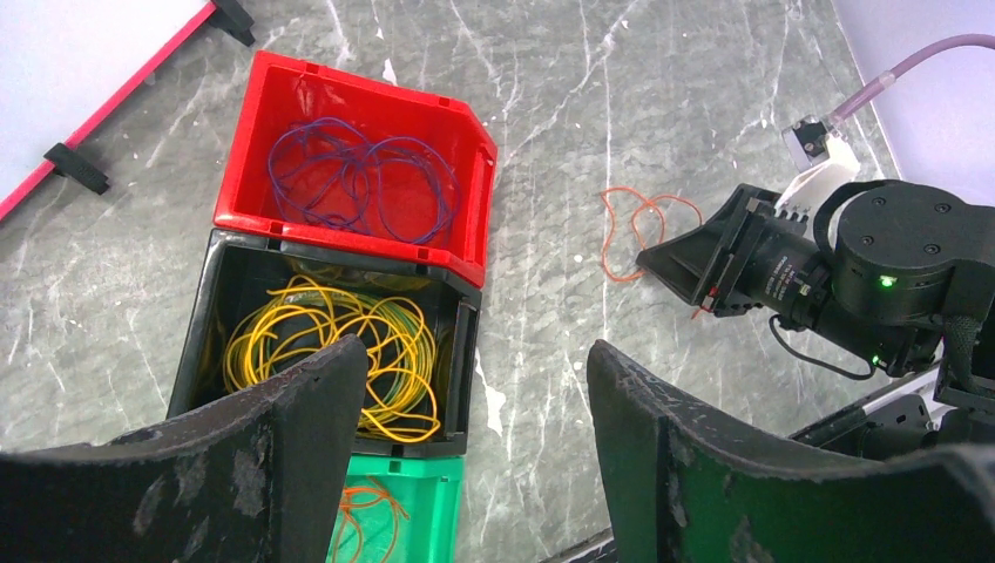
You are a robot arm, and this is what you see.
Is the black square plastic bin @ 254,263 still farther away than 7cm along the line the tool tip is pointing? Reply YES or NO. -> YES
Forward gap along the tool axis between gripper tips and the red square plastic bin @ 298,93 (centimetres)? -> Around 23.0cm
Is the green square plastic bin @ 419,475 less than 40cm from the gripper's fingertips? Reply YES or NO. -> YES
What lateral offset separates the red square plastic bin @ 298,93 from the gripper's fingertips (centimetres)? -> 12.9cm left
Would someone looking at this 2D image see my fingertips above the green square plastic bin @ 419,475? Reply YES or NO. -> YES
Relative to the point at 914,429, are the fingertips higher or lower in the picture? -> Higher
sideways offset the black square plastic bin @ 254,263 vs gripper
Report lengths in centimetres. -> 14.6cm left
